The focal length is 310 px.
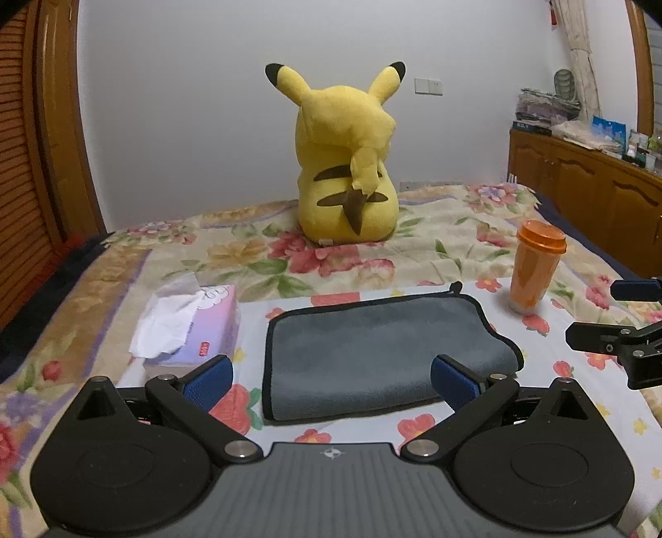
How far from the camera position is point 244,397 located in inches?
12.70

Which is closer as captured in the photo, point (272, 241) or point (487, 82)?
point (272, 241)

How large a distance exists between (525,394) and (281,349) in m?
0.32

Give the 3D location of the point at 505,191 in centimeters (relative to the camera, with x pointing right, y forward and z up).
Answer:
(61.1, 94.3, 34.2)

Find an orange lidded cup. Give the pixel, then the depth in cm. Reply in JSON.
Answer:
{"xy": [536, 267], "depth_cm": 37.7}

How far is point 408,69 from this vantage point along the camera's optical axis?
133.1 cm

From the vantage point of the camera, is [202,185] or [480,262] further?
[202,185]

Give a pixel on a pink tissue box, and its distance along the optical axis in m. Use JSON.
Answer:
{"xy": [195, 327], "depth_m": 0.332}

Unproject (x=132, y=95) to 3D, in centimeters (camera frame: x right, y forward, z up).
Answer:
(-109.3, 115.0, 103.3)

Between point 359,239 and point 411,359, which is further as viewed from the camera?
point 359,239

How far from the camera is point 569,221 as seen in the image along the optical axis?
124.5cm

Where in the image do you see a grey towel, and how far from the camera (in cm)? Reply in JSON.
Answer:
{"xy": [372, 348], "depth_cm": 37.0}

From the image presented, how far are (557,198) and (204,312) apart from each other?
5.722 feet

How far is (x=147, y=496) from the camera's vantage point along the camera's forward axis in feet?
0.12

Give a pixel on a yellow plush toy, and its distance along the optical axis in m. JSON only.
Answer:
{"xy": [352, 166], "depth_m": 0.585}

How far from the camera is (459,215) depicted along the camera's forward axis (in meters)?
0.81

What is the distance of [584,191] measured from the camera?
1088 mm

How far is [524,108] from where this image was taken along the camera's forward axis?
138.9cm

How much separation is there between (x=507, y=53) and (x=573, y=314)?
1.82m

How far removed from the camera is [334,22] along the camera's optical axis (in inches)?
45.13

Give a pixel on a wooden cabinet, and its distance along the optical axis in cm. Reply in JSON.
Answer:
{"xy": [588, 190], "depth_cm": 105.9}

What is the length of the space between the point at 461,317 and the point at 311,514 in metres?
0.41
